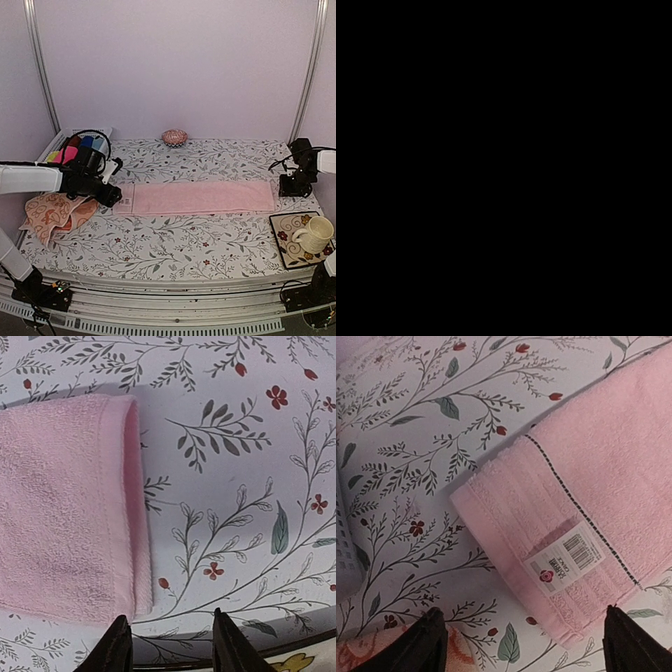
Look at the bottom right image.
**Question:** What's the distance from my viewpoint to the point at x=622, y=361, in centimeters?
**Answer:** 18.6 cm from the camera.

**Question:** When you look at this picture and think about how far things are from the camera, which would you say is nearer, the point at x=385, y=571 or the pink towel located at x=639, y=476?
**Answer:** That would be the pink towel located at x=639, y=476.

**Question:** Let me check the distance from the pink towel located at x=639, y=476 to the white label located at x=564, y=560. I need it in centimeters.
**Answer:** Looks like 8.8 cm.

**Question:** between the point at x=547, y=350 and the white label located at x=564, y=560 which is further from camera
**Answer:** I think the point at x=547, y=350.

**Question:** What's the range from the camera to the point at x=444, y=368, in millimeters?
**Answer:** The camera is 224 mm from the point at x=444, y=368.

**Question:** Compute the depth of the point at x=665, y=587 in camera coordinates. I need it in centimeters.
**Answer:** About 14.2 cm.

